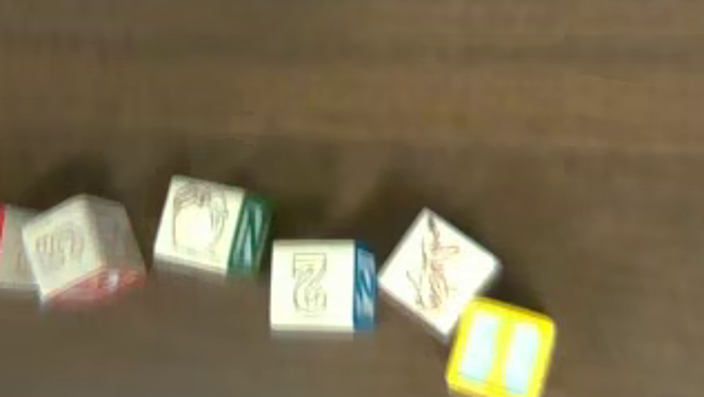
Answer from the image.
The spot at pixel (558, 1) sits 10.8 in from the camera.
Ranking the spot at pixel (45, 143) and the spot at pixel (582, 52) by depth, the farther comes out as the spot at pixel (45, 143).
In this image, the depth of the spot at pixel (152, 313) is roughly 11.9 in.
